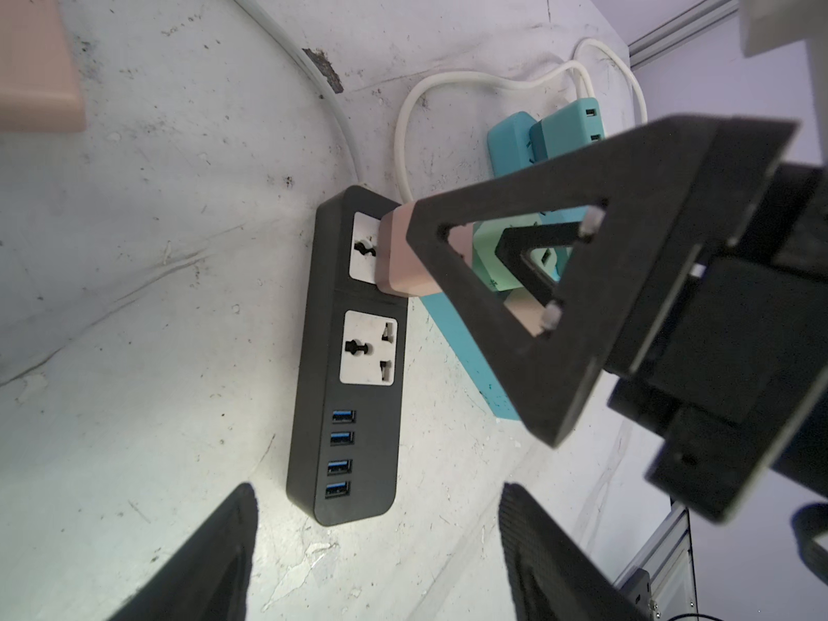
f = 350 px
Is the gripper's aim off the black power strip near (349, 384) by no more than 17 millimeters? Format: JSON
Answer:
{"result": false}
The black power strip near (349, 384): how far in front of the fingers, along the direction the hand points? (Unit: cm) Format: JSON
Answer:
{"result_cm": 7.9}
